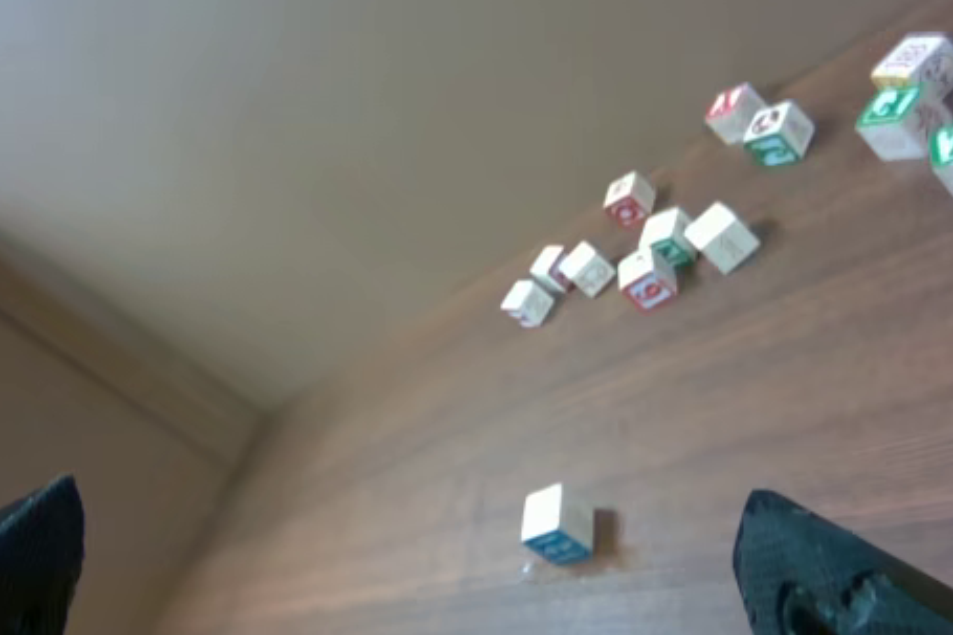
- To grasp the blue-printed cube at pixel [553, 535], what opening width is needed?
1) 2.2 cm
2) 13.8 cm
3) 7.5 cm
4) 4.1 cm
- 4
- What's the actual width across the mostly plain white cube at pixel [721, 235]?
1) 3.9 cm
2) 1.8 cm
- 1
- Distance from camera: which is greater, the J-printed end cube at pixel [740, 103] or the mostly plain white cube at pixel [721, 235]?
1) the mostly plain white cube
2) the J-printed end cube
- 2
- I want to know how far the blue-printed cube at pixel [553, 535] is from the camera.
1) 38.4 cm
2) 80.2 cm
3) 55.5 cm
4) 116.0 cm
- 1
